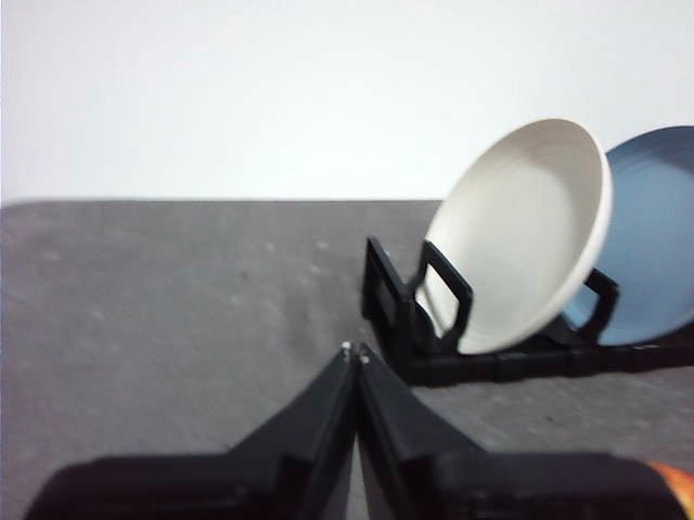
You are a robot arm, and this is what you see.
Lining my fingers up with the light blue plate near (646, 255) takes a sideways move of 24.9 cm right.
To be level with the light blue plate near (646, 255), the gripper must still advance 29.5 cm.
